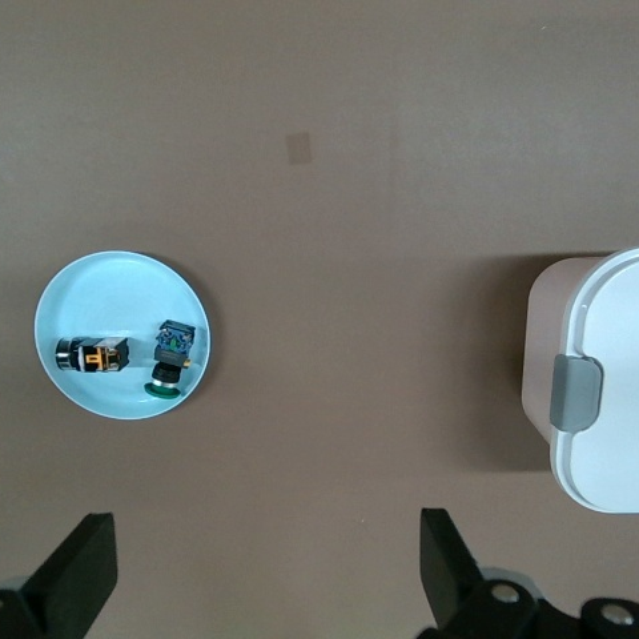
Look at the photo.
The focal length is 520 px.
(1) Let's figure out how wide the light blue plate is.
Solution: 18.4 cm
(2) Where along the depth axis is the light blue plate, counting from the camera?
Solution: 55.2 cm
